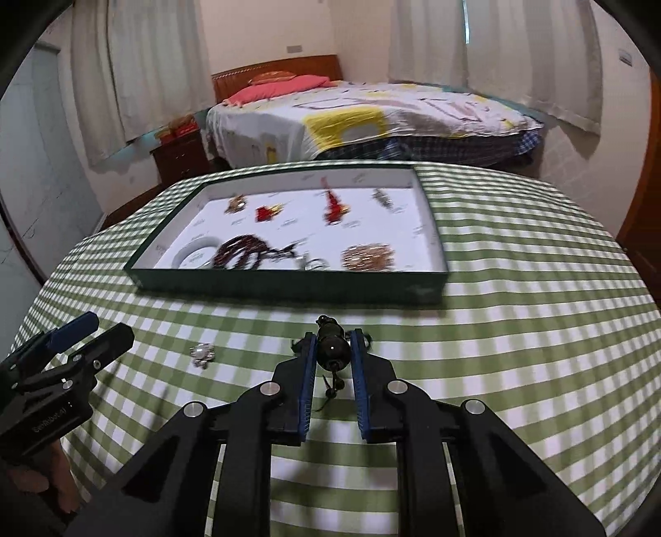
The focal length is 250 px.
| distance to the spot at <365, 205> minus distance to the pearl brooch located at <203, 354> | 131 millimetres |
| distance camera to the dark beaded pendant located at <333, 346> | 113 millimetres |
| Distance (the green tray located at <289, 285>, the dark beaded pendant located at <333, 346>) | 86 millimetres |
| nearer to lens (the spot at <291, 68> / the green tray located at <289, 285>) | the green tray located at <289, 285> |
